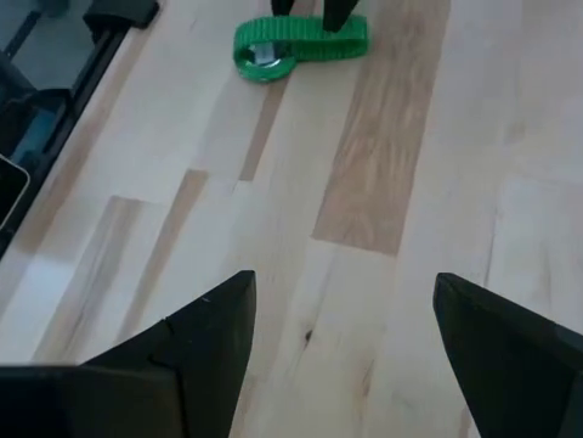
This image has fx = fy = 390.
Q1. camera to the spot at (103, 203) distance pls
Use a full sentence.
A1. The spot at (103, 203) has a depth from the camera of 9.8 in.

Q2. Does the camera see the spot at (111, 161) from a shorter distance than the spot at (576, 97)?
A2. No

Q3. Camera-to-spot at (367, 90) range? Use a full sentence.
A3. The photo places the spot at (367, 90) at a depth of 9.5 in.

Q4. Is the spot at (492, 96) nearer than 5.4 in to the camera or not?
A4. No

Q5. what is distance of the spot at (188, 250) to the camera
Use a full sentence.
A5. The z-distance from the camera to the spot at (188, 250) is 8.9 in.

